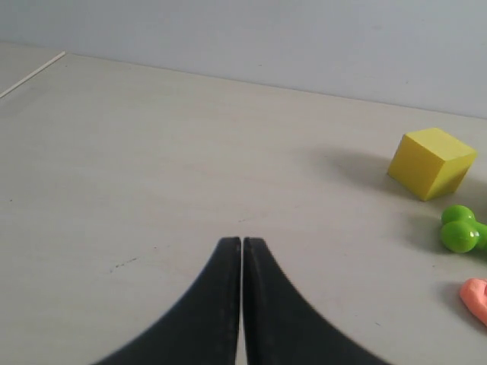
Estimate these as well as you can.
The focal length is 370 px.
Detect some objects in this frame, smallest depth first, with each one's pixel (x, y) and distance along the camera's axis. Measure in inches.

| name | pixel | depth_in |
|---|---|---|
| pink plastic object | [473, 293] | 12.8 |
| green toy bone | [460, 232] | 14.4 |
| yellow cube | [431, 163] | 16.6 |

